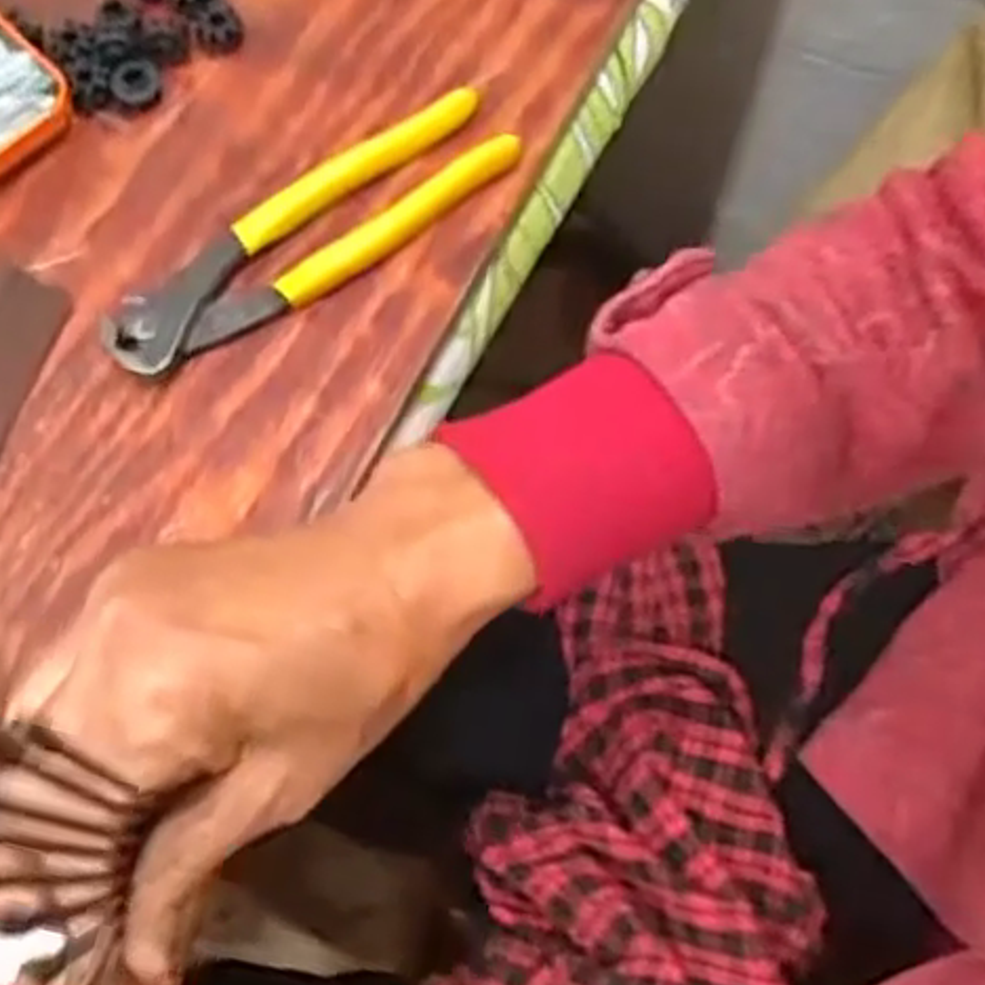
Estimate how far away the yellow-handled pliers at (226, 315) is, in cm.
44.0
